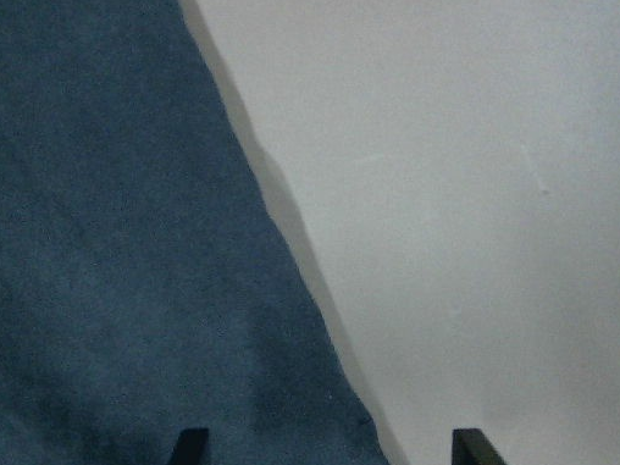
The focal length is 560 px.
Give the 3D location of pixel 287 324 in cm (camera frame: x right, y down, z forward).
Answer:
(-0.7, 2.8, 16.9)

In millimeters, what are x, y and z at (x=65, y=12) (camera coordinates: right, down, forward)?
(-73, -66, 167)

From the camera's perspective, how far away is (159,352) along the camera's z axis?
16.7 centimetres

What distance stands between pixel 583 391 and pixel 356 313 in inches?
2.75

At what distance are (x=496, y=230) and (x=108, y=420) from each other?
129 mm

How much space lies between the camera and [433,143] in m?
0.168

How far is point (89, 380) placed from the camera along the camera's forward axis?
0.547ft

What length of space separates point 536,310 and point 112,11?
0.503 feet

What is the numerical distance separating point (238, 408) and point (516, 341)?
85 mm

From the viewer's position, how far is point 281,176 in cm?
16.8

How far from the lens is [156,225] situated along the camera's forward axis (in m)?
0.168

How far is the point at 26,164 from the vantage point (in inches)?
6.66

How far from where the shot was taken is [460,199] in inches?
6.63

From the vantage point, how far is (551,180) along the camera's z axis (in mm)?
168

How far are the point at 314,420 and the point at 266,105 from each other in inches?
3.77

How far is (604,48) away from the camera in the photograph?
16.8 centimetres

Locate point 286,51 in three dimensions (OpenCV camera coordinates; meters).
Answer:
(-0.007, -0.054, 0.170)
